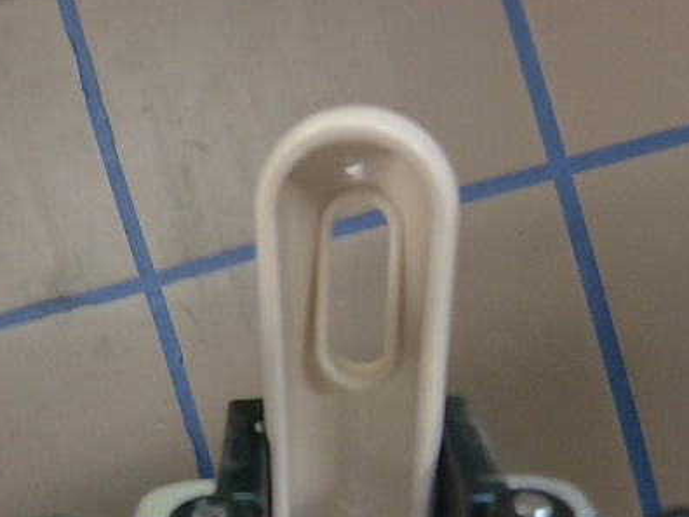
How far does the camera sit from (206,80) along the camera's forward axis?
455 mm

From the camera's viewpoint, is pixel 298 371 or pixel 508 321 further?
pixel 508 321

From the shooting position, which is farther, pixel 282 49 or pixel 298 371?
pixel 282 49

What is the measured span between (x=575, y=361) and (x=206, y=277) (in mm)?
209

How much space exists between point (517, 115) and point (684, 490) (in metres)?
0.219

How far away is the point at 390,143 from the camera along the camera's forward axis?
0.406 feet

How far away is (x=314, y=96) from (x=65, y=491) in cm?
28.1

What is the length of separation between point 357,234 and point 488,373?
10.5cm

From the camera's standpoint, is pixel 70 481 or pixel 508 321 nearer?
pixel 508 321

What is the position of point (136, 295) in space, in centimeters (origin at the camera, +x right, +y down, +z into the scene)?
(-12.2, 2.1, 47.2)

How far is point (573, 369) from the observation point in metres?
0.450

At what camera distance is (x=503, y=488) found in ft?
0.394

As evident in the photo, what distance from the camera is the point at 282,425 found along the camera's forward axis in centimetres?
14.0

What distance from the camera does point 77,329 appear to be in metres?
0.478

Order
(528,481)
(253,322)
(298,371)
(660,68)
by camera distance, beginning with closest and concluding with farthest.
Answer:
(528,481) < (298,371) < (660,68) < (253,322)

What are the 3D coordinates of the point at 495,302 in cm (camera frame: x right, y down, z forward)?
(8.2, 2.4, 45.1)

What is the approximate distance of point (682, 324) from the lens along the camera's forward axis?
1.447ft

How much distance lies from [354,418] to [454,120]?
31.0 centimetres

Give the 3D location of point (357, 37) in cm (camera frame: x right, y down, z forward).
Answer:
(0.7, -12.1, 44.3)

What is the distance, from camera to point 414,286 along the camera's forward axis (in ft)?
0.445

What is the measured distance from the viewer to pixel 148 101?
1.508ft

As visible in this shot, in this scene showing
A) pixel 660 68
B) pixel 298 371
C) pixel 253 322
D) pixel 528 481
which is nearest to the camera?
pixel 528 481
